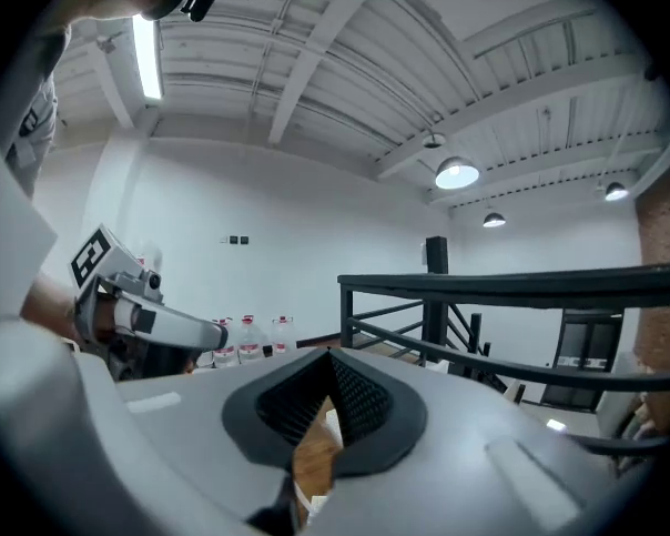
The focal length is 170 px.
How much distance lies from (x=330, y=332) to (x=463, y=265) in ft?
15.533

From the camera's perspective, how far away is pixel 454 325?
1630 millimetres

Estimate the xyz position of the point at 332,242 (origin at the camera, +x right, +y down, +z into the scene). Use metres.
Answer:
(-0.040, -0.371, 2.407)

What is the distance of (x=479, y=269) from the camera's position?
4113 millimetres

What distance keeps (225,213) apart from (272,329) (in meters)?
1.439

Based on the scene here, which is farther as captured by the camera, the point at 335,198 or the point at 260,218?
the point at 335,198

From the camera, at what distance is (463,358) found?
376 mm

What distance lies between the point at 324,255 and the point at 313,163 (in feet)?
4.566

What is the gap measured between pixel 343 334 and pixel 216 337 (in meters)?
0.824

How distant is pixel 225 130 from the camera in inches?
60.96

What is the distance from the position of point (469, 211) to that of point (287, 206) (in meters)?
5.350

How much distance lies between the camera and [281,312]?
2035mm

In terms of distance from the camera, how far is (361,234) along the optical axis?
2.674m

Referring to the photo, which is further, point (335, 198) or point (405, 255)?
point (405, 255)

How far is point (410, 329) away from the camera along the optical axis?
3.901ft

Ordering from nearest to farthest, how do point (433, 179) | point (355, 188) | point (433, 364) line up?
1. point (433, 364)
2. point (355, 188)
3. point (433, 179)

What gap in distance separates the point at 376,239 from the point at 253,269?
202.4cm

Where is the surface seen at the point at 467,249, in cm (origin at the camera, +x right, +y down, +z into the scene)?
(411.6, -56.9, 441.4)

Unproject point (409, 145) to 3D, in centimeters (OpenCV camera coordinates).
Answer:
(117.2, -189.1, 213.3)

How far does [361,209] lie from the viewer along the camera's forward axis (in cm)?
267.8

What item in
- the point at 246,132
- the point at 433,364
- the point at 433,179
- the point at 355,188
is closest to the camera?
the point at 433,364

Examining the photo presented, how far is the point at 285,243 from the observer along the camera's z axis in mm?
2070

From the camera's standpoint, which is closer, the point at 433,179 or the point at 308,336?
the point at 308,336
